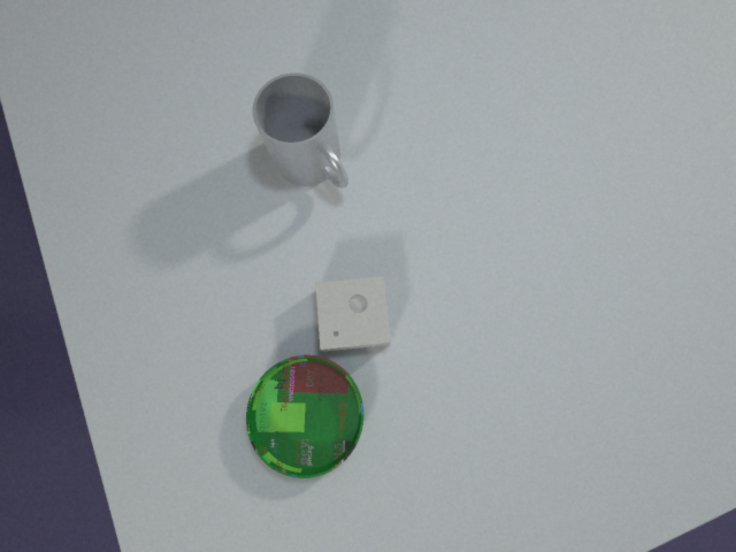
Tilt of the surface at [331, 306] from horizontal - 0 deg
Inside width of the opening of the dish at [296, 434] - 0.11 m
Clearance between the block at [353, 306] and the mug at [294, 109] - 0.09 m
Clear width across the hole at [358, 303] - 0.02 m
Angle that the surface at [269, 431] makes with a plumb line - 90 deg
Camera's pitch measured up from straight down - 13 deg
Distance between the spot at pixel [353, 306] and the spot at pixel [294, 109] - 0.22 m
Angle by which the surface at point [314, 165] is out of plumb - 0 deg
